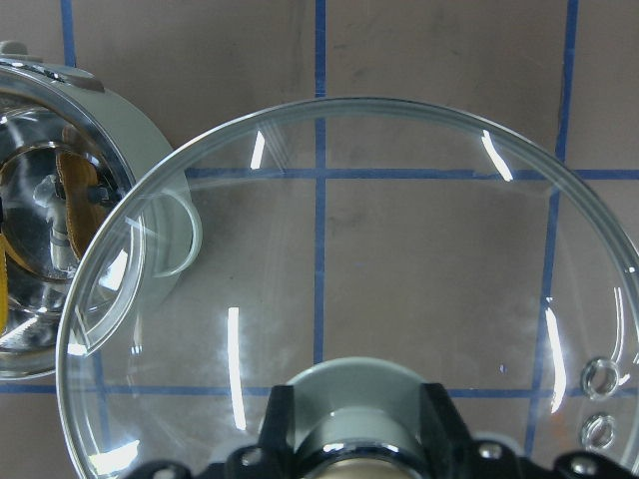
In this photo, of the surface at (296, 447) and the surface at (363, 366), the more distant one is the surface at (363, 366).
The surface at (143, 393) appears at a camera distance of 16.2 inches.
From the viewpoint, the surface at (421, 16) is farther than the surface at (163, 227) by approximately 4.2 inches.
